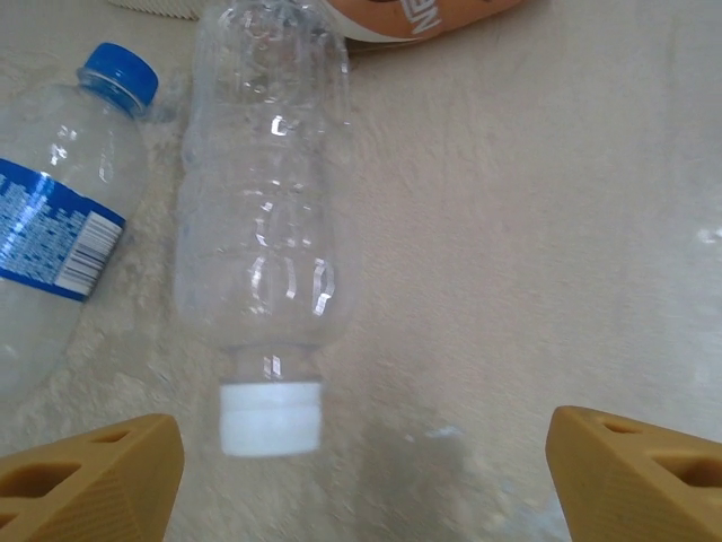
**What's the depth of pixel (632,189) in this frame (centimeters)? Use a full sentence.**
From the lens, pixel (632,189) is about 16.4 cm away.

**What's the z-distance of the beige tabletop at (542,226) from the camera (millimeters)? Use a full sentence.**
Seen from the camera, the beige tabletop at (542,226) lies at a depth of 168 mm.

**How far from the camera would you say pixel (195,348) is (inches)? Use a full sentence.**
In camera coordinates, pixel (195,348) has a depth of 7.3 in.

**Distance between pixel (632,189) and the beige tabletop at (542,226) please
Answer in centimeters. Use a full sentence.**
The direct distance between pixel (632,189) and the beige tabletop at (542,226) works out to 3.6 cm.

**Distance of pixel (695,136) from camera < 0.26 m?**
yes

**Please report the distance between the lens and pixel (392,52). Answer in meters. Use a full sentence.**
From the viewpoint of this photo, pixel (392,52) is 0.207 m away.

